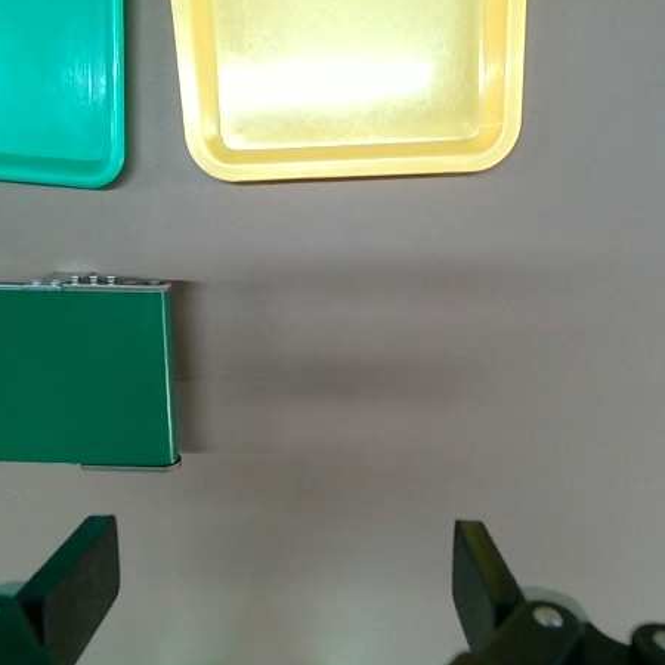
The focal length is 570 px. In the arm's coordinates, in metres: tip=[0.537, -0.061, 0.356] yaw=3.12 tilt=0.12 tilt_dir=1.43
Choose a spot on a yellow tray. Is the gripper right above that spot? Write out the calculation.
Yellow tray: at (322, 73)
Spot straight below the gripper: (318, 299)
Error right in the picture ≈ 0.006 m
Error up in the picture ≈ 0.188 m
Picture right, in the arm's axes = (cos(yaw), sin(yaw)) = (cos(3.12), sin(3.12)) = (-1.000, 0.022)
Picture up, in the arm's axes = (-sin(yaw), cos(yaw)) = (-0.022, -1.000)
Move = error right * picture right + error up * picture up = 0.006 * (-1.000, 0.022) + 0.188 * (-0.022, -1.000) = (-0.010, -0.188) m
New position = tip + move = (0.537, -0.061) + (-0.010, -0.188) = (0.527, -0.249) m
Distance to move = sqrt((-0.010)^2 + (-0.188)^2) = 0.188 m
Lined up (within 0.02 m)? 0.188 >= 0.02, so no
